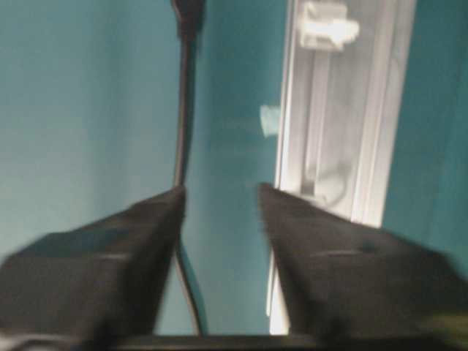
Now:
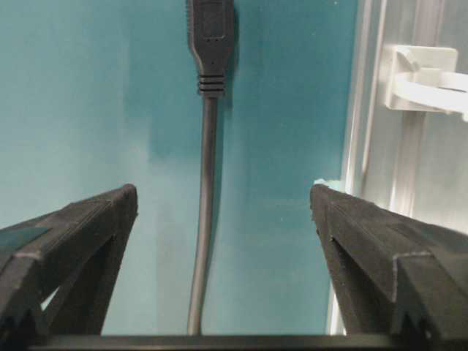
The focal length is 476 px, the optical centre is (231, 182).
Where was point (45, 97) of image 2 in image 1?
[70, 40]
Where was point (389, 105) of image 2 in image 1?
[303, 43]
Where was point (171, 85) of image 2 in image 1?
[159, 33]
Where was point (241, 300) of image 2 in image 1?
[209, 198]
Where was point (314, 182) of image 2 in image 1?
[260, 109]
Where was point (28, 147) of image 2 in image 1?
[57, 77]
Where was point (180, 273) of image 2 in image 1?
[164, 176]
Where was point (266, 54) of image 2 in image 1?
[225, 12]
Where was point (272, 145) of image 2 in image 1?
[230, 79]
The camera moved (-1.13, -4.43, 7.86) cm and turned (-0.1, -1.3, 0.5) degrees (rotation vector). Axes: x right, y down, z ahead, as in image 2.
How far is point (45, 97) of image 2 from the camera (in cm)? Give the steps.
Match in image 1: (70, 40)
Lens distortion: small
Corrected for the turn = (70, 40) rotated by (0.1, 1.3, -0.5) degrees = (81, 42)
Parallax in y = 42 − 97 = -55 px
Pixels from centre = 42 − 182 = -140 px
Depth = (focal length × move down − pixels from centre × move ahead) ÷ parallax = (476 × (-4.43) − (-140) × 7.86) ÷ (-55) = (-2108.68 − (-1100.4)) ÷ (-55) = -1008.28 ÷ (-55) = 18.3 cm
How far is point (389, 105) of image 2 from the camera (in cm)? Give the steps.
Match in image 1: (303, 43)
Lens distortion: small
Corrected for the turn = (303, 43) rotated by (0.1, 1.3, -0.5) degrees = (313, 41)
Parallax in x = 313 − 389 = -76 px
Pixels from centre = 313 − 231 = 82 px
Depth = (focal length × move right − pixels from centre × move ahead) ÷ parallax = (476 × (-1.13) − 82 × 7.86) ÷ (-76) = (-537.88 − 644.52) ÷ (-76) = -1182.4 ÷ (-76) = 15.6 cm
